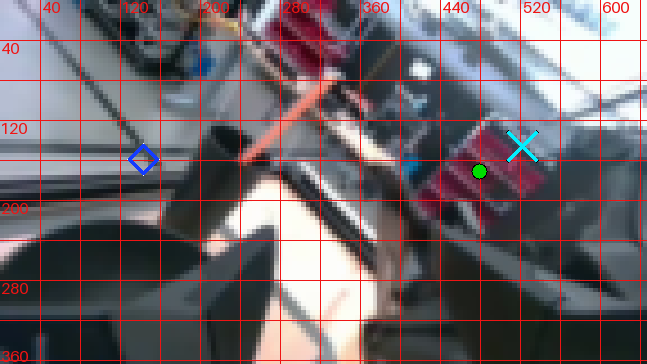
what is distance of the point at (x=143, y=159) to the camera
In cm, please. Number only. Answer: 181
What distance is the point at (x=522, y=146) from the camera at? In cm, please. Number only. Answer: 406
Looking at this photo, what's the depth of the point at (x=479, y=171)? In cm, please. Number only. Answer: 404
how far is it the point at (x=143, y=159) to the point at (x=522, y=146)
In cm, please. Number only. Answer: 414
